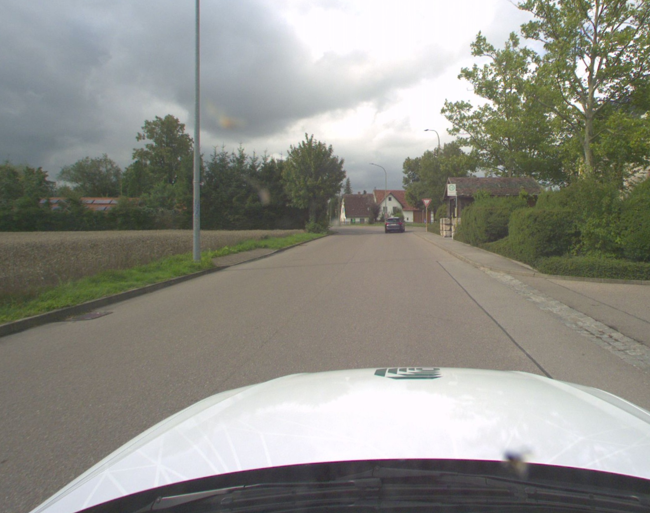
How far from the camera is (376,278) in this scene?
10189mm

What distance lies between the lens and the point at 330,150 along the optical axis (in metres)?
40.6

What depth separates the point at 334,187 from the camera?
39.0 metres

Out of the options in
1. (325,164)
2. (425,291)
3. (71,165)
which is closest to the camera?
(425,291)

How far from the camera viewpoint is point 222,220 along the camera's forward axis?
42.8 metres

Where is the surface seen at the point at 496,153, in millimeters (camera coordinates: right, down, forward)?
(13090, -7707, 28253)

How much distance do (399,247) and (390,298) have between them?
13.3m

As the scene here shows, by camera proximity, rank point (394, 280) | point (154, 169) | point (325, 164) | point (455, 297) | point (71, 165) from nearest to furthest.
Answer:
point (455, 297), point (394, 280), point (325, 164), point (71, 165), point (154, 169)

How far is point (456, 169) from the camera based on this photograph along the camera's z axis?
3084 cm

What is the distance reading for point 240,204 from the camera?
138 feet

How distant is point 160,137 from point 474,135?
71426 millimetres

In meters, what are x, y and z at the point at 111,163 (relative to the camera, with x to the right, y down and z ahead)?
(-38.54, -17.39, 81.78)

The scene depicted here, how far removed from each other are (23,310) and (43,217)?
41263mm

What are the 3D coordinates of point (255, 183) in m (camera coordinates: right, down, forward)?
(-6.83, -7.53, 42.81)

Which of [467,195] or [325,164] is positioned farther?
[325,164]

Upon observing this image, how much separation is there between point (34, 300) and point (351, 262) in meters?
8.47

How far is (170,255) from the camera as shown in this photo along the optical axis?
552 inches

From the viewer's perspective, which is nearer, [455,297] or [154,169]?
[455,297]

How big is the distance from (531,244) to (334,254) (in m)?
9.75

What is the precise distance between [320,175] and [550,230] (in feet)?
99.9

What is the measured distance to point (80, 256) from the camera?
447 inches

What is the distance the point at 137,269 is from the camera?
11.9 metres

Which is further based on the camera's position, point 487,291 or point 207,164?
point 207,164
